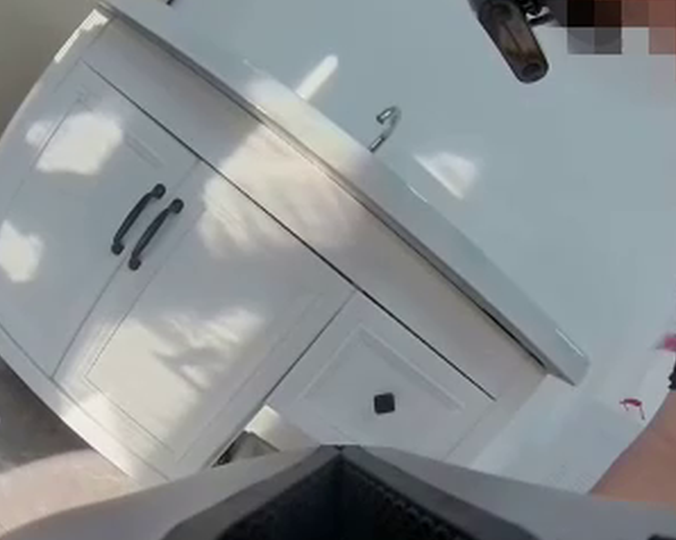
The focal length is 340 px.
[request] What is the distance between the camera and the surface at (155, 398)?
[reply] 48.7 centimetres
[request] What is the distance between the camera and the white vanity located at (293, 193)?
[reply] 48.3 centimetres
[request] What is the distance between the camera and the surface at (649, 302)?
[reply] 101.3 centimetres
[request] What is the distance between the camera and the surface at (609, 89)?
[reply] 97.2 centimetres
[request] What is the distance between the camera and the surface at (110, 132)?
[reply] 46.0 centimetres
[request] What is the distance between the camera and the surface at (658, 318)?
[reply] 101.9 centimetres
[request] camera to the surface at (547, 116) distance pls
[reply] 96.6 centimetres
